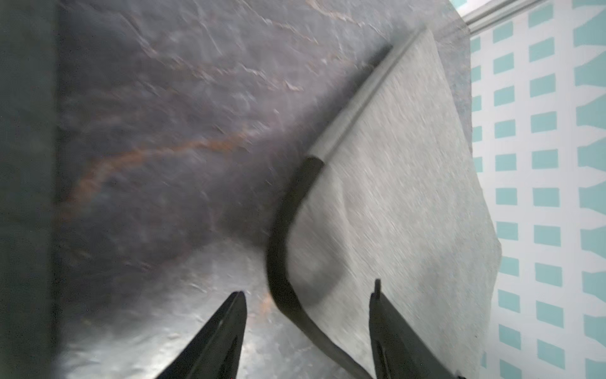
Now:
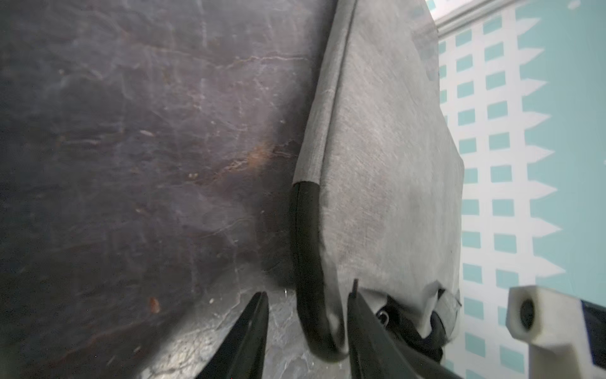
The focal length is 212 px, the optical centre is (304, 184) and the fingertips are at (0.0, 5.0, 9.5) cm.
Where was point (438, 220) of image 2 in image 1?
[461, 289]
